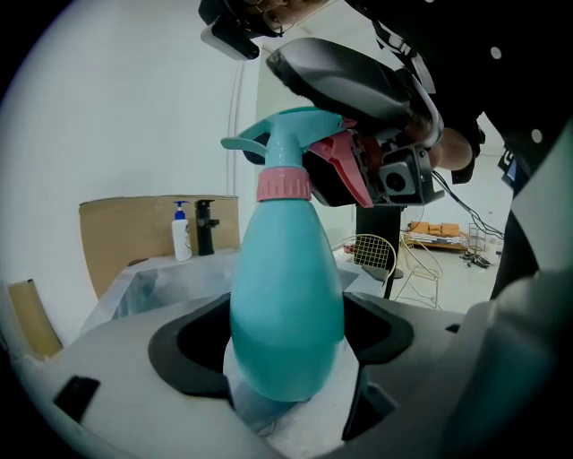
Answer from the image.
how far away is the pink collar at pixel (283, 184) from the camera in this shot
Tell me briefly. I'd estimate 65 millimeters.
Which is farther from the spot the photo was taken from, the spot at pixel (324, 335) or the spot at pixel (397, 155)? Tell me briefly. I think the spot at pixel (397, 155).
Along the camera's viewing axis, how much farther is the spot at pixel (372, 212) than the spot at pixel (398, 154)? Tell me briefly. 1109 millimeters behind.
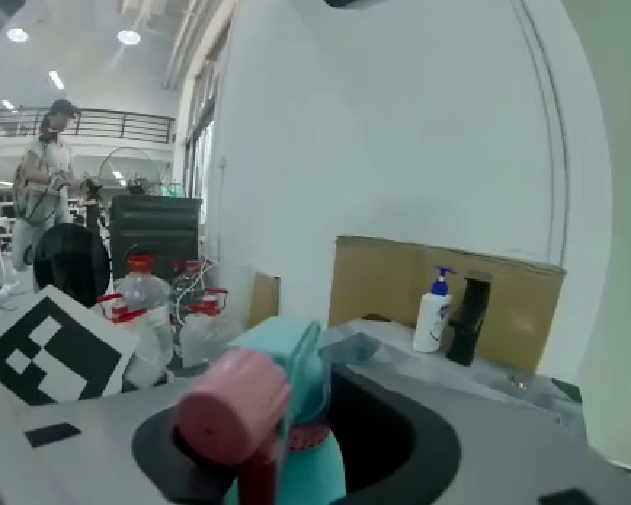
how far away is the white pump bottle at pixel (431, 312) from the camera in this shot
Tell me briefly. I'd estimate 411 millimeters.
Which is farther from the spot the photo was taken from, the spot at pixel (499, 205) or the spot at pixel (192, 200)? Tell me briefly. I think the spot at pixel (192, 200).
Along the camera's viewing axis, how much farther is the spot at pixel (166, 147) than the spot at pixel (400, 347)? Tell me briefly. 4650 millimeters behind.
